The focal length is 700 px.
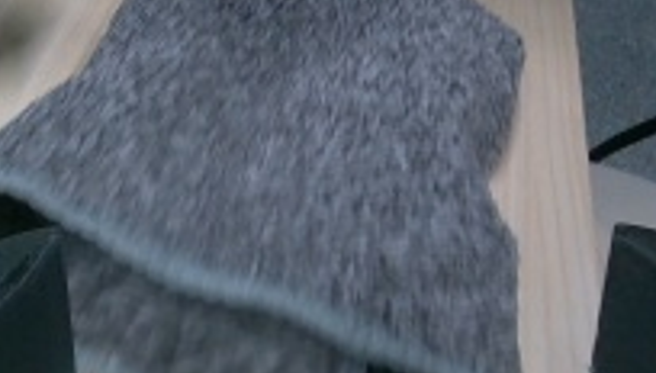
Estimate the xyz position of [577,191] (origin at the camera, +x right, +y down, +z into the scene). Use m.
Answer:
(0.075, 0.002, 0.220)

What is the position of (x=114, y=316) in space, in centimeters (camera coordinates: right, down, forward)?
(-4.9, 3.0, 15.5)

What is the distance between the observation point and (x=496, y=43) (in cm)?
22.9

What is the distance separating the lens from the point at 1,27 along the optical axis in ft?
0.708

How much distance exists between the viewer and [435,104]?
20.0 cm

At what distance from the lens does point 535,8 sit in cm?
27.3

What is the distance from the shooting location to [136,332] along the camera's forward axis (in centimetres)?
15.4

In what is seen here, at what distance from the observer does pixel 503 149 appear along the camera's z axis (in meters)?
0.224

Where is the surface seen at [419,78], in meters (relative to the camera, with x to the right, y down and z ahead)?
(0.026, -0.031, 0.205)

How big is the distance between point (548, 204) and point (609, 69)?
3.820 feet

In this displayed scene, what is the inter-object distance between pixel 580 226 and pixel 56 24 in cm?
17.4

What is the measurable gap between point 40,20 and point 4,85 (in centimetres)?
3.0

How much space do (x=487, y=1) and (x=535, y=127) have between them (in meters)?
0.062

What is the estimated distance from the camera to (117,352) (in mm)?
153

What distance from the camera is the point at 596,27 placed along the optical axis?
1344 millimetres

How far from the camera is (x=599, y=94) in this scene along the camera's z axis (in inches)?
48.50
